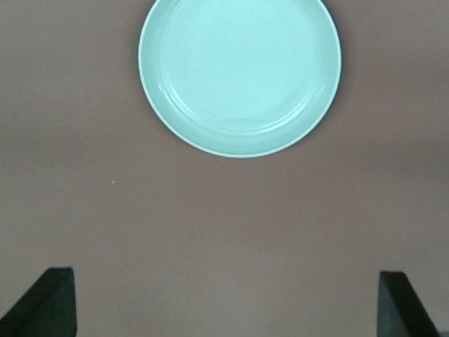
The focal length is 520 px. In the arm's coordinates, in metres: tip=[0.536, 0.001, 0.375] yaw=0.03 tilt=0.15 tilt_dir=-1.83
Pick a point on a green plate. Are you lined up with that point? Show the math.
Green plate: at (239, 57)
Going straight down, the gripper lands at: (266, 60)
Offset right in the image ~ -0.029 m
Offset up in the image ~ 0.003 m
Image right, in the arm's axes = (cos(yaw), sin(yaw)) = (cos(0.03), sin(0.03)) = (1.000, 0.030)
Image up, in the arm's axes = (-sin(yaw), cos(yaw)) = (-0.030, 1.000)
Move = offset right * image right + offset up * image up = -0.029 * (1.000, 0.030) + 0.003 * (-0.030, 1.000) = (-0.029, 0.002) m
New position = tip + move = (0.536, 0.001) + (-0.029, 0.002) = (0.507, 0.003) m
Length of the move = sqrt((-0.029)**2 + 0.002**2) = 0.029 m
Lined up (within 0.02 m)? 0.029 >= 0.02, so no
